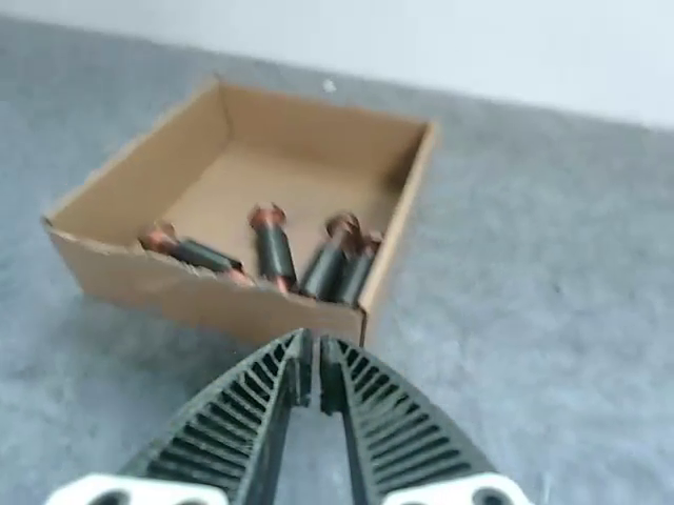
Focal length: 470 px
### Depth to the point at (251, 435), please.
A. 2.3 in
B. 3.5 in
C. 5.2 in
B

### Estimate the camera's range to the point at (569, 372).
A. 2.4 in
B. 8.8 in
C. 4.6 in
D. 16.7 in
B

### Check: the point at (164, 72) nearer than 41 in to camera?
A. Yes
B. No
A

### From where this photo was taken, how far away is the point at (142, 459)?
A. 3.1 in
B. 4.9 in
A

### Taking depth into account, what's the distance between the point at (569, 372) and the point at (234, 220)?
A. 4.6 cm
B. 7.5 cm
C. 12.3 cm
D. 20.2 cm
D

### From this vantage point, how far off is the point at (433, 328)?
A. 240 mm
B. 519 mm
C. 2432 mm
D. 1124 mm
A

